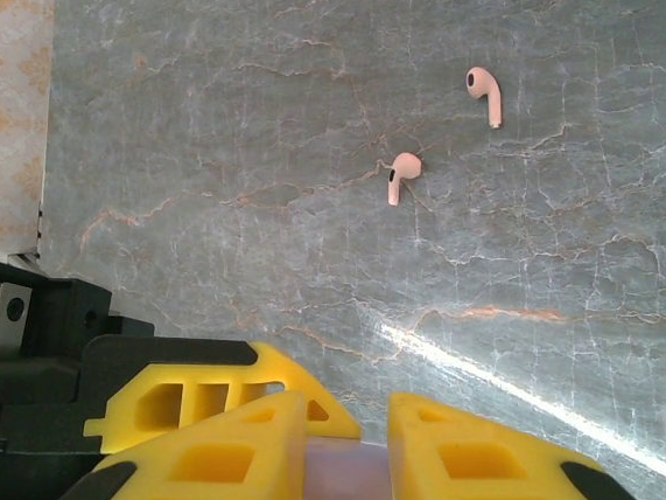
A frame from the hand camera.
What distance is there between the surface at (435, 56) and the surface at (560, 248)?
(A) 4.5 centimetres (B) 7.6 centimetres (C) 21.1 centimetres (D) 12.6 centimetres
(D) 12.6 centimetres
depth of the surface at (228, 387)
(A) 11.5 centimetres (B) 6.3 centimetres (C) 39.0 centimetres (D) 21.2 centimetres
(A) 11.5 centimetres
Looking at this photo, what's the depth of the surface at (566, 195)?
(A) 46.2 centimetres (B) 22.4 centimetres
(B) 22.4 centimetres
